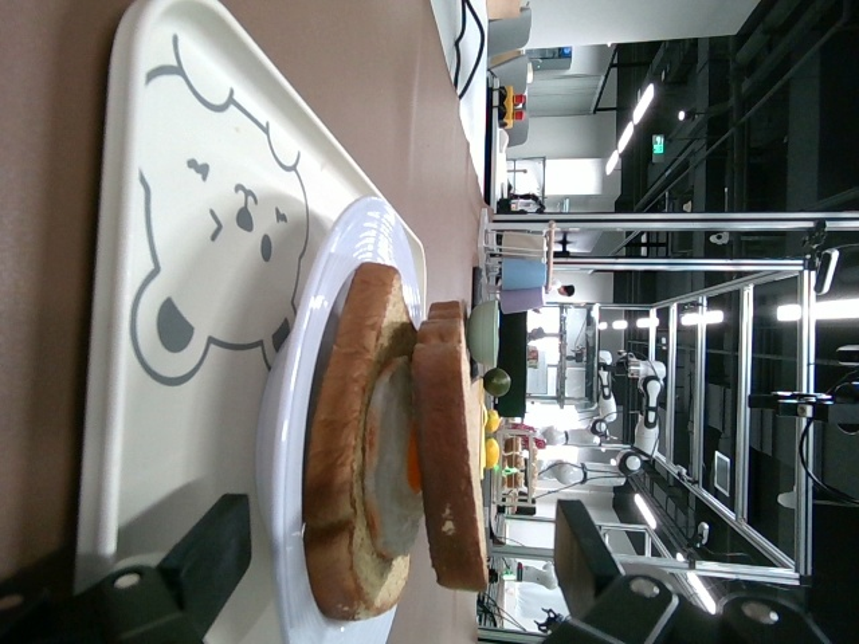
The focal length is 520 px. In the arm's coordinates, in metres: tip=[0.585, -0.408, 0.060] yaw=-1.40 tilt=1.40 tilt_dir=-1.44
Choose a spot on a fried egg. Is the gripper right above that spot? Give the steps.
Fried egg: at (389, 463)
Where the gripper would land: (303, 517)
Error right in the picture ≈ 0.044 m
Error up in the picture ≈ 0.003 m
Picture right, in the arm's axes = (cos(yaw), sin(yaw)) = (cos(-1.40), sin(-1.40)) = (0.170, -0.985)
Picture up, in the arm's axes = (-sin(yaw), cos(yaw)) = (0.985, 0.170)
Move = error right · picture right + error up · picture up = 0.044 · (0.170, -0.985) + 0.003 · (0.985, 0.170) = (0.010, -0.043) m
New position = tip + move = (0.585, -0.408) + (0.010, -0.043) = (0.595, -0.451) m
Length of the move = √(0.010² + (-0.043)²) = 0.044 m
Lined up (within 0.02 m)? 0.044 ≥ 0.02, so no
